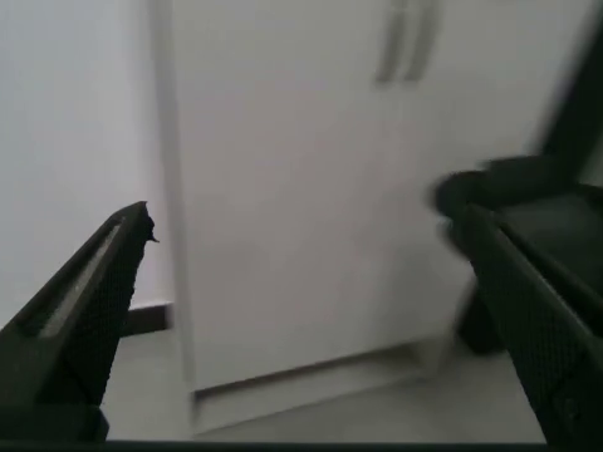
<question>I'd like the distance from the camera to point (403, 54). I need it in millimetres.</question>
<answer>Close to 374 mm.</answer>
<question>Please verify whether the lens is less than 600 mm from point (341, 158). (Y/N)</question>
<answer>Y</answer>
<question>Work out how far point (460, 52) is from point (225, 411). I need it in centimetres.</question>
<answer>Around 58.1 cm.</answer>
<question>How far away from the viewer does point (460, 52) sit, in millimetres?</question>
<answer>Roughly 399 mm.</answer>
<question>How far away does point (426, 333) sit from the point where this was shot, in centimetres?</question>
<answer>It's 62.7 cm away.</answer>
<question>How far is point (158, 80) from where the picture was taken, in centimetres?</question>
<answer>Somewhere near 29.8 cm.</answer>
